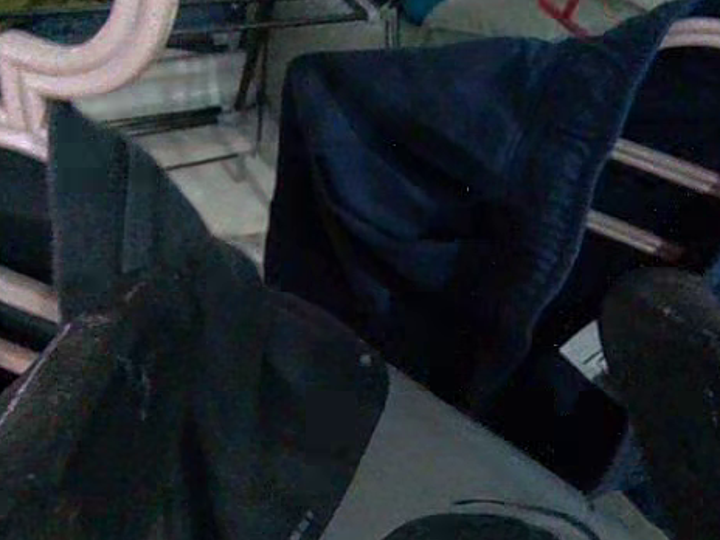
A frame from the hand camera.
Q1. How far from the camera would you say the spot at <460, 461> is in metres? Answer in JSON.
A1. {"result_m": 0.168}

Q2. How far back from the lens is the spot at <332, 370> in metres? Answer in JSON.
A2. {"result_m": 0.156}

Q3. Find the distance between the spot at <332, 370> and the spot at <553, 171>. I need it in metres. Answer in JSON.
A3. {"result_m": 0.146}

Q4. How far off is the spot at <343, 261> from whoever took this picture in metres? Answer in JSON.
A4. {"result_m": 0.329}

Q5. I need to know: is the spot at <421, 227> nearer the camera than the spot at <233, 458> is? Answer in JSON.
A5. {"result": false}

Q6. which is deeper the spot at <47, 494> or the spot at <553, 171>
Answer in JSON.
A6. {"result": "spot at <553, 171>"}

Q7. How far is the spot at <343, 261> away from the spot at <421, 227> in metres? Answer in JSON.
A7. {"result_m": 0.046}

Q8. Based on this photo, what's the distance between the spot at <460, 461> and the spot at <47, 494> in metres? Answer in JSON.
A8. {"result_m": 0.126}

